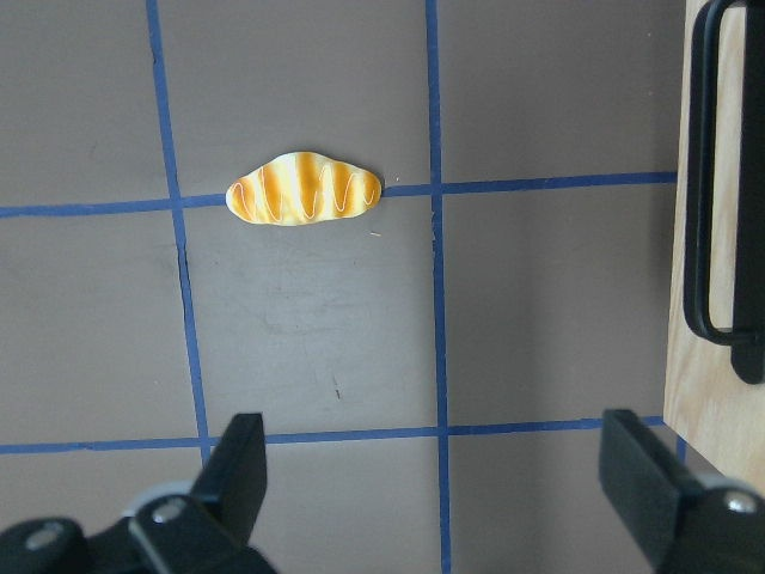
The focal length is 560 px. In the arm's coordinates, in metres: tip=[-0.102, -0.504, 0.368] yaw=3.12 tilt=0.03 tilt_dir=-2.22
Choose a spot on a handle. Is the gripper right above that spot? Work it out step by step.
Handle: at (705, 48)
Spot straight below the gripper: (406, 254)
Gap right in the image ≈ 0.145 m
Gap up in the image ≈ 0.129 m
Image right, in the arm's axes = (cos(yaw), sin(yaw)) = (cos(3.12), sin(3.12)) = (-1.000, 0.022)
Image up, in the arm's axes = (-sin(yaw), cos(yaw)) = (-0.022, -1.000)
Move = gap right · image right + gap up · image up = 0.145 · (-1.000, 0.022) + 0.129 · (-0.022, -1.000) = (-0.148, -0.126) m
New position = tip + move = (-0.102, -0.504) + (-0.148, -0.126) = (-0.250, -0.630) m
Distance to move = √((-0.148)² + (-0.126)²) = 0.194 m
Lined up (within 0.02 m)? 0.194 ≥ 0.02, so no
